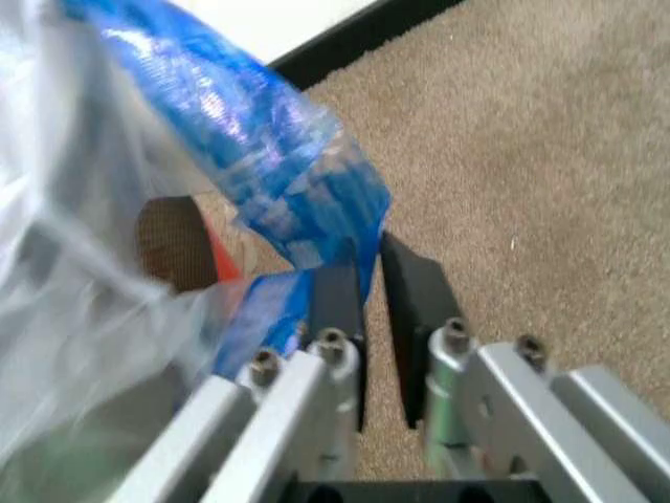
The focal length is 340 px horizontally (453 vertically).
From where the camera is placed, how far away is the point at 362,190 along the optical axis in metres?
0.124

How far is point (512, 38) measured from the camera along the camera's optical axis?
1.446 ft

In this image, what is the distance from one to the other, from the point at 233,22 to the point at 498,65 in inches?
13.02

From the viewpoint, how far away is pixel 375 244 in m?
0.130

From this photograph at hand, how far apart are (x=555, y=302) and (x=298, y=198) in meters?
0.309

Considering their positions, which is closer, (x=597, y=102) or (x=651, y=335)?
(x=651, y=335)

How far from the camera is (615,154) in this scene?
0.358 meters

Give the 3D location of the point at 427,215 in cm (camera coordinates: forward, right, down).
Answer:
(38.7, 11.0, -3.1)

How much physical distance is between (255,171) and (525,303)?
0.308m

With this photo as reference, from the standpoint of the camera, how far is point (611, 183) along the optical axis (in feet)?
1.145

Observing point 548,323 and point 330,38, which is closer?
point 548,323

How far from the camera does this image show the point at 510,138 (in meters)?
0.396

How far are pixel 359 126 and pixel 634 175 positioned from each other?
0.304 m

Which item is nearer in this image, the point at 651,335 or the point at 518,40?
the point at 651,335

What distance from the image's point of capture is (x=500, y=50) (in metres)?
0.441

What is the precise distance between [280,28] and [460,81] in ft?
0.774

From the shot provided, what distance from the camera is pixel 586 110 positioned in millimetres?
382

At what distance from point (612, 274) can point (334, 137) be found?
0.335 meters

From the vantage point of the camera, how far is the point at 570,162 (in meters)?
0.368

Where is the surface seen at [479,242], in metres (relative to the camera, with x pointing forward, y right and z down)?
(0.361, 0.159, -0.007)

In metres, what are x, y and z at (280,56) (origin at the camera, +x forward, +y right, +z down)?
(0.417, -0.063, -0.180)
